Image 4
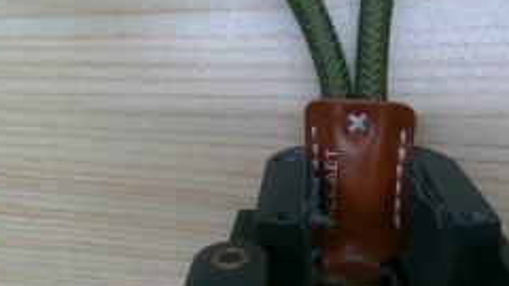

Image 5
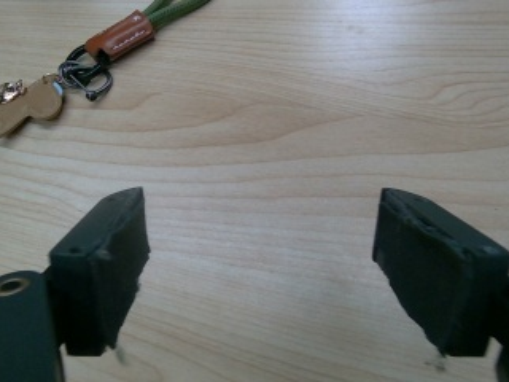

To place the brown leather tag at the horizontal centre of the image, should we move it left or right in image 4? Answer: left
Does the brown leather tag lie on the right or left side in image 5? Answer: left
